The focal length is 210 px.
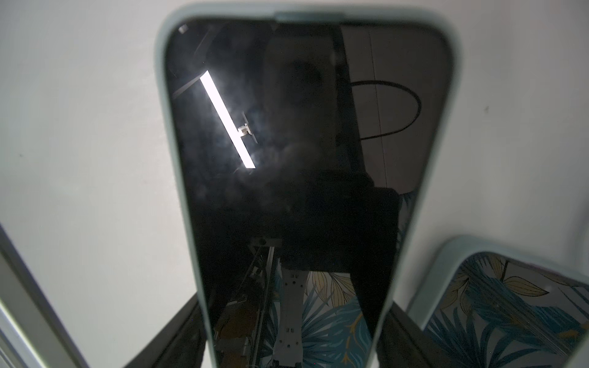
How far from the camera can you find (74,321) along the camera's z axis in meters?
0.111

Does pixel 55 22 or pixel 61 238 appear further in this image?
pixel 61 238

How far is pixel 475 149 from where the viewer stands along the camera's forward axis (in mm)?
89

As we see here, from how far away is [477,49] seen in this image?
8.1cm

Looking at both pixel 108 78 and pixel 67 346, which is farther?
pixel 67 346

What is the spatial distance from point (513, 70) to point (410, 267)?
0.089 meters

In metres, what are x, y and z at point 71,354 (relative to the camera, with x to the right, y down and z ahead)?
(-0.123, 0.091, 0.116)

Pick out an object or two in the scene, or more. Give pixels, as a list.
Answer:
- phone (287, 190)

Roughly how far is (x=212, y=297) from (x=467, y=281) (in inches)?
4.77

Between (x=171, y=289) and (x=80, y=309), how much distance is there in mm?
51

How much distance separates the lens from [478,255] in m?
0.092

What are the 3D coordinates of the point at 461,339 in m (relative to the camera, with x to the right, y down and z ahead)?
(0.083, 0.071, 0.099)

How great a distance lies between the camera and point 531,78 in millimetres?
83

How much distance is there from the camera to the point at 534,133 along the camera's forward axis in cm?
8.7

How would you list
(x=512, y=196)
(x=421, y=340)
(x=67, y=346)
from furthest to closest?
(x=67, y=346), (x=512, y=196), (x=421, y=340)

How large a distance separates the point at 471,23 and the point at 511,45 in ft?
0.060

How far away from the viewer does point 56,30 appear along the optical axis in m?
0.080

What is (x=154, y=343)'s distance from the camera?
0.211 ft
